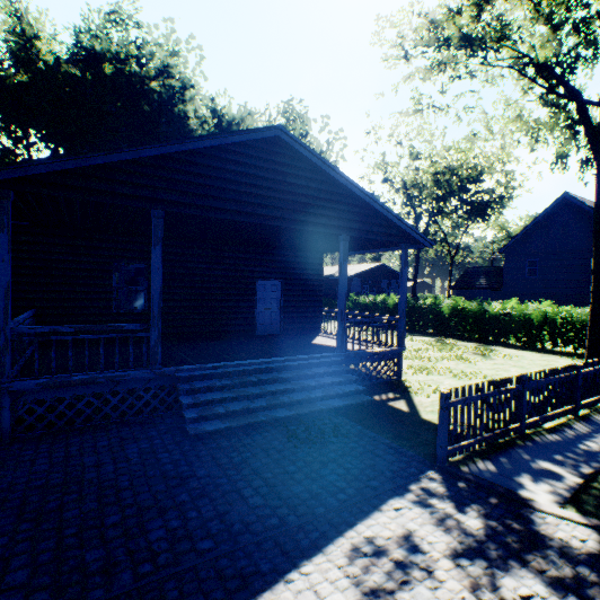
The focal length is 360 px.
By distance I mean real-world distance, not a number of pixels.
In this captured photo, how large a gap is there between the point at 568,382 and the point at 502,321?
530 inches

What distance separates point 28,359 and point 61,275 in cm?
304

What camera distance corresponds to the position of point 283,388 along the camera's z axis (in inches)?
332

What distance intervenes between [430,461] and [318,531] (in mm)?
2693

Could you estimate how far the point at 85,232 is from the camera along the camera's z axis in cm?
1155

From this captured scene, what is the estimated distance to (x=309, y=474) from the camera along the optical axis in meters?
5.67

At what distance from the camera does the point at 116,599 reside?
11.3ft

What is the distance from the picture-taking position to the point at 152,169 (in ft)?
25.5

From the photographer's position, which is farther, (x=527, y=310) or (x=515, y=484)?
(x=527, y=310)

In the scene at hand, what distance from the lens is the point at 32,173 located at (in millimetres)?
6364

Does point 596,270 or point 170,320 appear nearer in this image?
point 170,320

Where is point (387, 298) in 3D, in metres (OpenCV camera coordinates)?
(7.25, -0.14, 29.26)

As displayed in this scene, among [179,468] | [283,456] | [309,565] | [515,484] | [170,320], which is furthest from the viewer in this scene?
[170,320]

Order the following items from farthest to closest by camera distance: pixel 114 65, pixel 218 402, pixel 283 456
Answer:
pixel 114 65 → pixel 218 402 → pixel 283 456

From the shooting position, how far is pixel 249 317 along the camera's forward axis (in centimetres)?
1436

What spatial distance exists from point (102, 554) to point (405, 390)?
828 cm

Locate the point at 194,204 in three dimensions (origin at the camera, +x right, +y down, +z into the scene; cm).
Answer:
(-233, -213, 821)

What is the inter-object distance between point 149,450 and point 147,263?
752 cm

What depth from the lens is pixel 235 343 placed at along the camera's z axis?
1235 cm

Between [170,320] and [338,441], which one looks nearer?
[338,441]

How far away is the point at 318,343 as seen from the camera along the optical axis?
1273 cm

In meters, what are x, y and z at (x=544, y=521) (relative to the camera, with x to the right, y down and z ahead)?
(3.10, 2.81, 4.39)

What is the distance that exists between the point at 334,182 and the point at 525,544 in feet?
28.4
